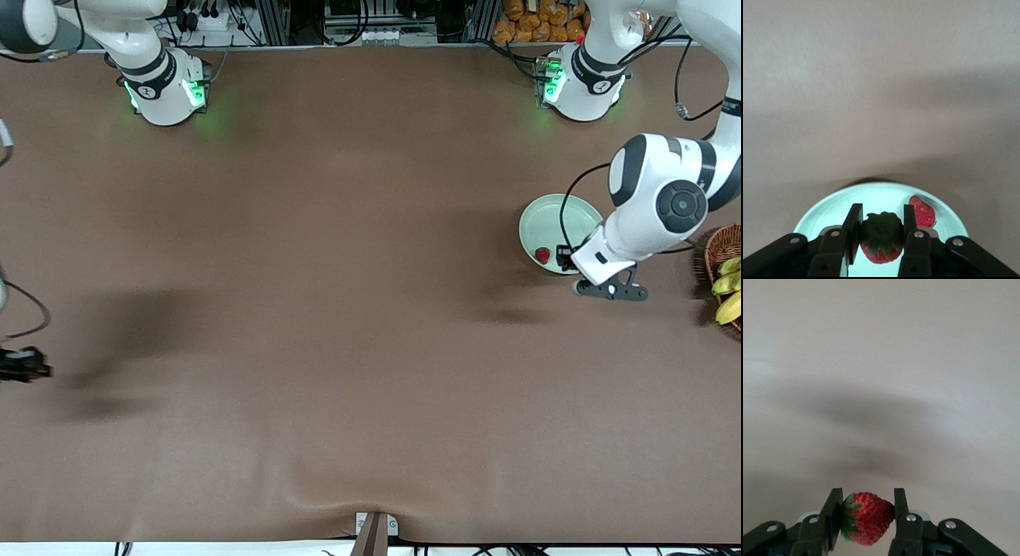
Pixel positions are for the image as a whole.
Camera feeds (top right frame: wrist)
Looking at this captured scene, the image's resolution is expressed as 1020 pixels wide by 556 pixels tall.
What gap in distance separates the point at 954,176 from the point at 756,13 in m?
0.247

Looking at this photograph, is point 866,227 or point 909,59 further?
point 909,59

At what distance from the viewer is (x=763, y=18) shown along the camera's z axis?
0.206 m

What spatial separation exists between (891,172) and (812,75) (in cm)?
12.5

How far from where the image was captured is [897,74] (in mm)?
215

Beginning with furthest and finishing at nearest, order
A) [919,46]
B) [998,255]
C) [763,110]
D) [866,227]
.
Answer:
[998,255]
[763,110]
[919,46]
[866,227]

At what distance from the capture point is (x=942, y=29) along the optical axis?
7.97 inches

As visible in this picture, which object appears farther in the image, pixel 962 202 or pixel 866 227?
pixel 962 202

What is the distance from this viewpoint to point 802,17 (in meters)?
0.205

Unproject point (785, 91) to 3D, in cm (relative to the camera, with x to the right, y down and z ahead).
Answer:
(-9.3, -4.6, 22.3)

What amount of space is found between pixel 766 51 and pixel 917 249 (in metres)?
0.212

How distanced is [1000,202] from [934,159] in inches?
3.80

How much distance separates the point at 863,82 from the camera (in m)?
0.218

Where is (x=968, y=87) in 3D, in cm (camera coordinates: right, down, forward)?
(8.6, -5.0, 21.5)

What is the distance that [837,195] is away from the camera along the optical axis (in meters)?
0.229

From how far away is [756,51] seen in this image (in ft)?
0.702

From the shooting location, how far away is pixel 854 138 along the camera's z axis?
233mm
